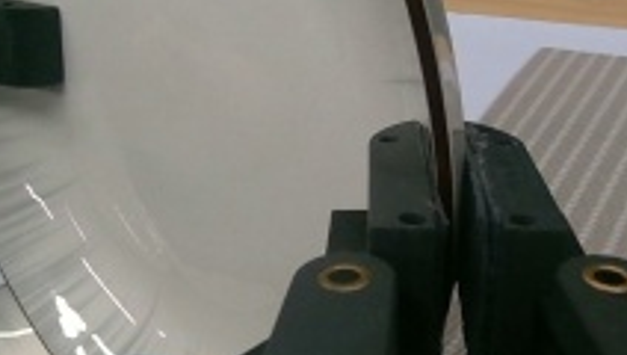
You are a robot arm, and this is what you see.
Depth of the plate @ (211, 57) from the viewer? I'd say 0.167 m.
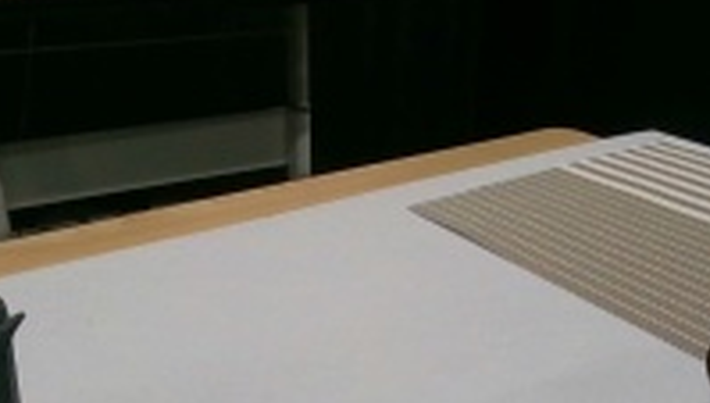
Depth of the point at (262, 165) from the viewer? I'd say 1.939 m.
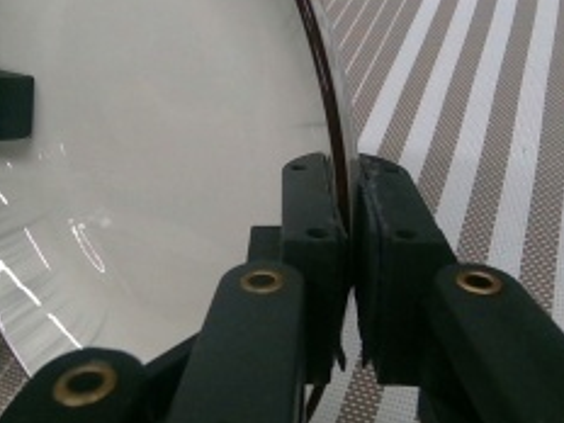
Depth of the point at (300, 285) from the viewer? I'd say 0.070 m.
